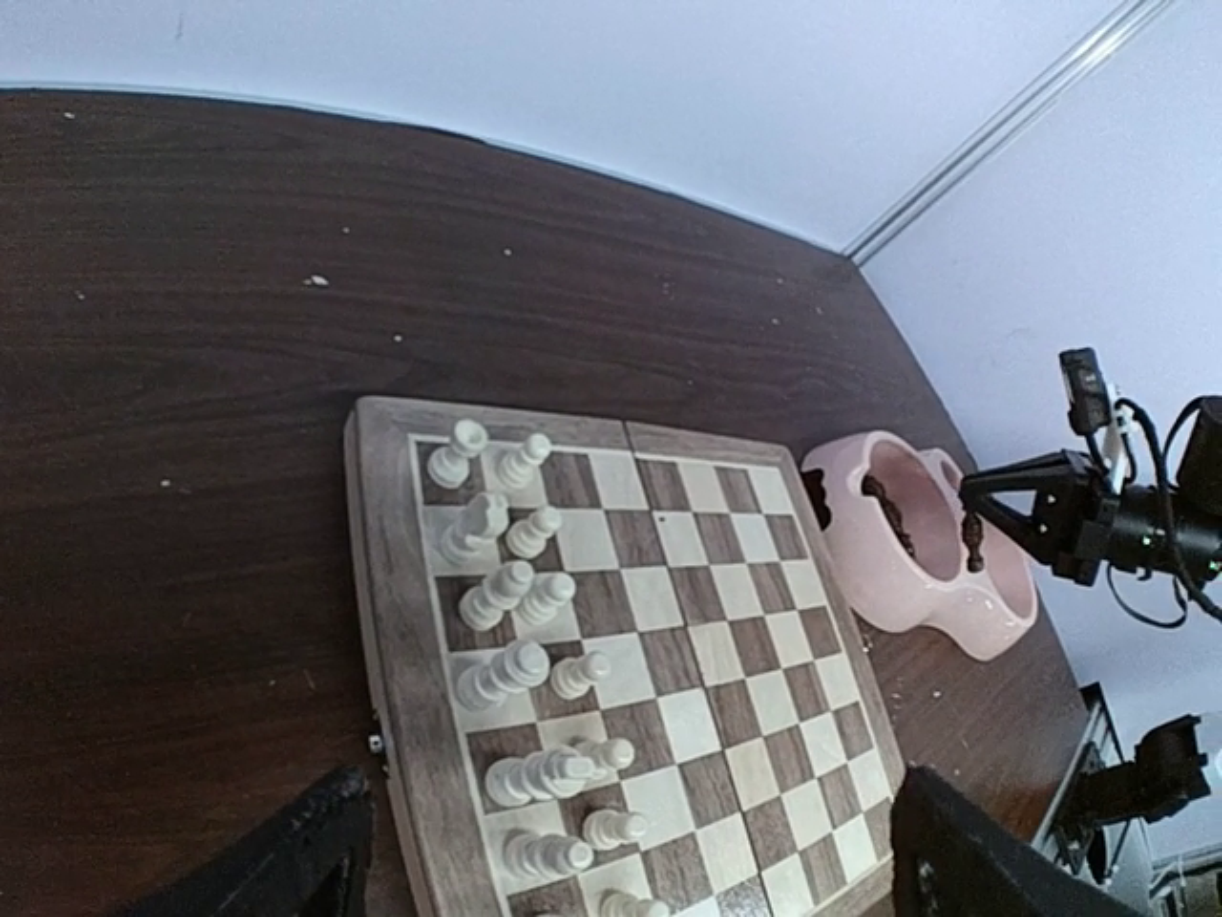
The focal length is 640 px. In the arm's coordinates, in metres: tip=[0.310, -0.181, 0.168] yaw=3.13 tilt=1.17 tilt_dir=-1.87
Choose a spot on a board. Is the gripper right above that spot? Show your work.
Board: at (739, 688)
Where the gripper would land: (411, 845)
Gap right in the image ≈ 0.148 m
Gap up in the image ≈ 0.089 m
Image right, in the arm's axes = (cos(yaw), sin(yaw)) = (cos(3.13), sin(3.13)) = (-1.000, 0.012)
Image up, in the arm's axes = (-sin(yaw), cos(yaw)) = (-0.012, -1.000)
Move = gap right × image right + gap up × image up = 0.148 × (-1.000, 0.012) + 0.089 × (-0.012, -1.000) = (-0.149, -0.087) m
Goal = tip + move = (0.310, -0.181) + (-0.149, -0.087) = (0.161, -0.268) m
Length of the move = √((-0.149)² + (-0.087)²) = 0.173 m
Lined up (within 0.02 m)? 0.173 ≥ 0.02, so no
